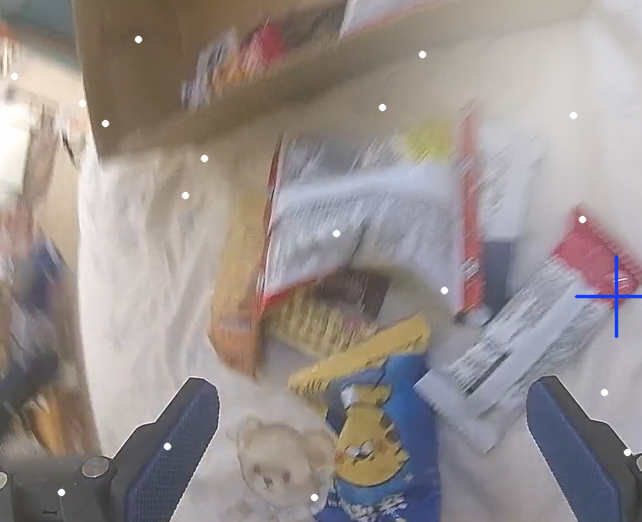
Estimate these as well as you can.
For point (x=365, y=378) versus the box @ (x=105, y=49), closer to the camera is point (x=365, y=378).
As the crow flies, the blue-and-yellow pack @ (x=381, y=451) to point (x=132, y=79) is 27.4 cm.
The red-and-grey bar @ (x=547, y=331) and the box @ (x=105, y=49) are 30.8 cm apart.
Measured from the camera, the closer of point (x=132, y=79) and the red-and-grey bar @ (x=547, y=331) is the red-and-grey bar @ (x=547, y=331).
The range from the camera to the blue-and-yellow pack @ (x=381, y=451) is 14.4 cm.
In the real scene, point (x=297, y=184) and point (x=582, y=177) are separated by 13.1 cm, point to point.
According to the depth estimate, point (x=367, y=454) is 14.3 cm from the camera.
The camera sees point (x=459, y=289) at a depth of 16.2 cm.
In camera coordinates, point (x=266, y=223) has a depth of 21.3 cm.
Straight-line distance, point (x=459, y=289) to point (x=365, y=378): 5.4 cm.
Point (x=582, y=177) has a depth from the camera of 15.2 cm.
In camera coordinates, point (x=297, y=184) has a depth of 18.5 cm.
